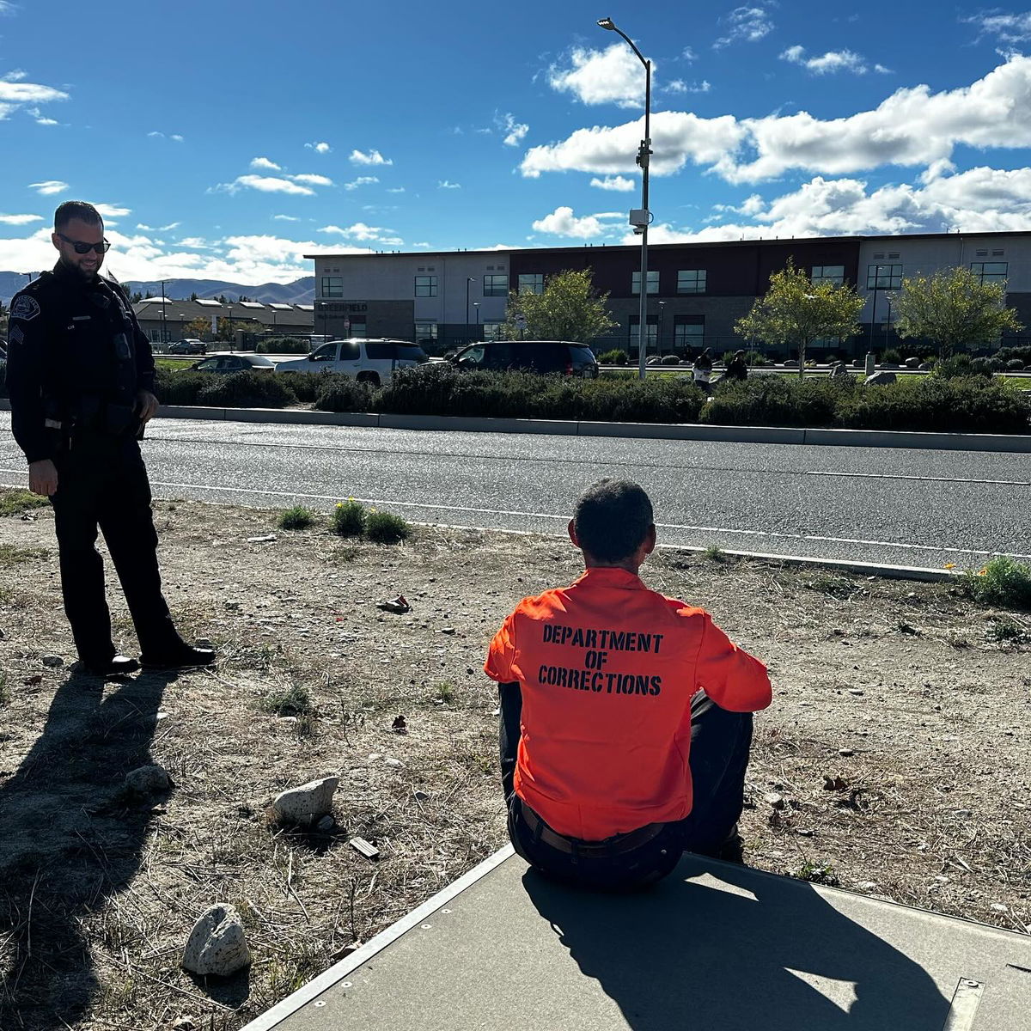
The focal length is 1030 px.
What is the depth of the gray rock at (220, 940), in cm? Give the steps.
Edges: (218, 903), (218, 976)
Actual size ≈ 17.5 cm
Size in the image = 976 − 903 = 73 px
Distance = focal length × actual size ÷ size in the image = 1030 × 17.5 ÷ 73 = 246.9 cm
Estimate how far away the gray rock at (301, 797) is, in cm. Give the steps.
Edges: (272, 807), (338, 784)
Actual size ≈ 21.9 cm
Size in the image = √((338 − 272)² + (807 − 784)²) = 70 px
Distance = focal length × actual size ÷ size in the image = 1030 × 21.9 ÷ 70 = 322.2 cm
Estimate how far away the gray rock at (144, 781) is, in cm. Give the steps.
Edges: (124, 783), (169, 777)
Actual size ≈ 15.1 cm
Size in the image = √((169 − 124)² + (783 − 777)²) = 45 px
Distance = focal length × actual size ÷ size in the image = 1030 × 15.1 ÷ 45 = 345.6 cm
